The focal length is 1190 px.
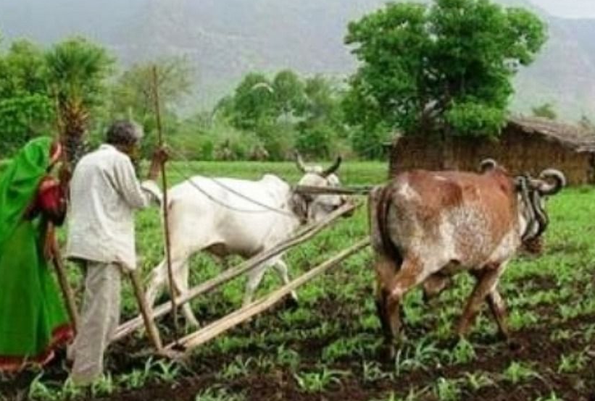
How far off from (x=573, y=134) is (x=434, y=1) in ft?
21.9

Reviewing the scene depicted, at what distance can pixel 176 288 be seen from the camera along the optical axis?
9.18 m

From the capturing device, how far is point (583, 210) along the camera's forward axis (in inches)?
936

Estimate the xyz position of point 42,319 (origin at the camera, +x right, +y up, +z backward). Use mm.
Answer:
(-1611, -753, -7515)

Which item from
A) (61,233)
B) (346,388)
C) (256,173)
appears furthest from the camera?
(256,173)

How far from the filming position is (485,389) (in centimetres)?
695

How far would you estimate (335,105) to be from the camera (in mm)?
66231

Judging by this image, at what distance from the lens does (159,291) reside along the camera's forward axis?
9.31m

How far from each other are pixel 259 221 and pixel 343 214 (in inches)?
28.0

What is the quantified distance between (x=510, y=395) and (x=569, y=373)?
73cm

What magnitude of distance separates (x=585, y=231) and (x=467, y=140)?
20084 millimetres

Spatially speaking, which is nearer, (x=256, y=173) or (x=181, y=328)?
(x=181, y=328)

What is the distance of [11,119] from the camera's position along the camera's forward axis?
45.7 m

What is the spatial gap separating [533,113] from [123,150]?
6517cm

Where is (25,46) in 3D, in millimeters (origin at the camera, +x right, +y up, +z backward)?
(-12181, 6902, -53511)

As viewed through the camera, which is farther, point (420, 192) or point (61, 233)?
point (61, 233)

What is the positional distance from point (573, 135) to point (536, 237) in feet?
100

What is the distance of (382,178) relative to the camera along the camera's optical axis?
128ft

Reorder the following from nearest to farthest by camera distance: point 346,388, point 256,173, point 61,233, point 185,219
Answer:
point 346,388
point 185,219
point 61,233
point 256,173

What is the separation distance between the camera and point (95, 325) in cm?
703

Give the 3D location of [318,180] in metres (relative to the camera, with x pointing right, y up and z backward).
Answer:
(0.18, 0.17, -10.14)

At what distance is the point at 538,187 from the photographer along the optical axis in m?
9.02

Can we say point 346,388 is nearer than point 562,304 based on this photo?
Yes
